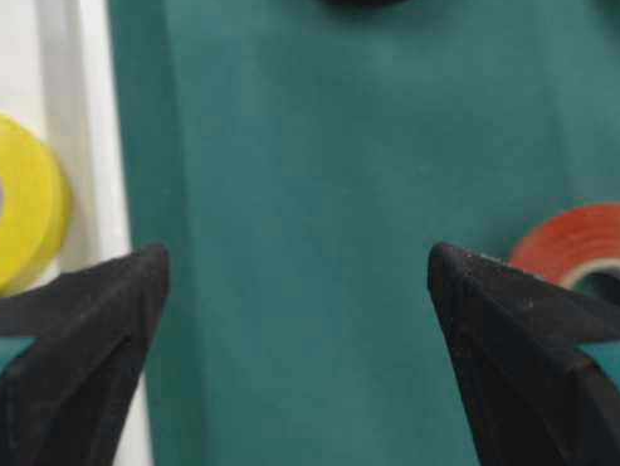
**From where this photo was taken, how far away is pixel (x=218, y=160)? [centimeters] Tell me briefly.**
Depth: 30.9 cm.

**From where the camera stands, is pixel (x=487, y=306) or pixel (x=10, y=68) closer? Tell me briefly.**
The closer one is pixel (x=487, y=306).

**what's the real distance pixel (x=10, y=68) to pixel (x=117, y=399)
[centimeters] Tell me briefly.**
22.6 cm or so.

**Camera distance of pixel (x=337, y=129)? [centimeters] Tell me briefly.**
I'd estimate 30.7 cm.

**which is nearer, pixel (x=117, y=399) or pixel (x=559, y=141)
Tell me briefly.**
pixel (x=117, y=399)

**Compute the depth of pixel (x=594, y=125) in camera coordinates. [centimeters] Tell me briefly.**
Estimated at 29.8 cm.

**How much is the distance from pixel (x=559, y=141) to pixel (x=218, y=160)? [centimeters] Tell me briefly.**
Around 12.7 cm.

